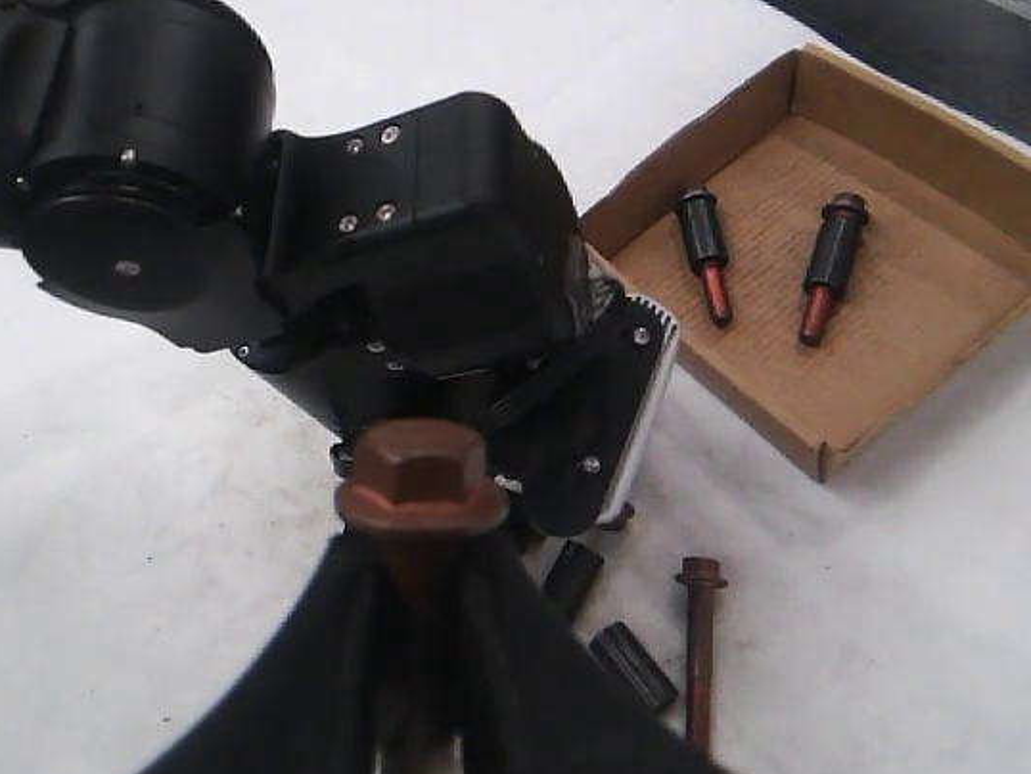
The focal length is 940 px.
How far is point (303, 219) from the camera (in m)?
0.242
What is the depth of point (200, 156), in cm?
22.2
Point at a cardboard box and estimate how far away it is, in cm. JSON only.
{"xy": [815, 129], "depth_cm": 47.8}
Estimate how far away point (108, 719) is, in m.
0.441
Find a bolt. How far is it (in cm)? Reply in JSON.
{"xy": [700, 579], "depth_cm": 37.7}
